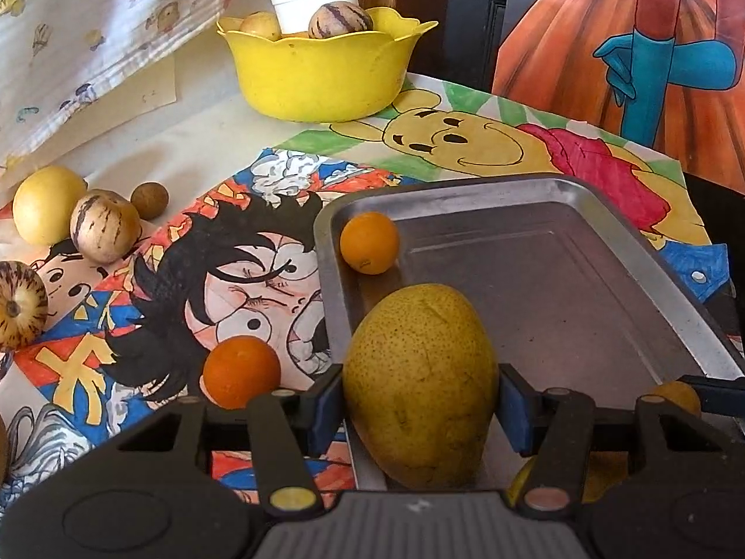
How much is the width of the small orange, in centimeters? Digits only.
3.3
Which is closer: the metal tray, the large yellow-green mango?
large yellow-green mango
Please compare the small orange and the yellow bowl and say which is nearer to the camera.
small orange
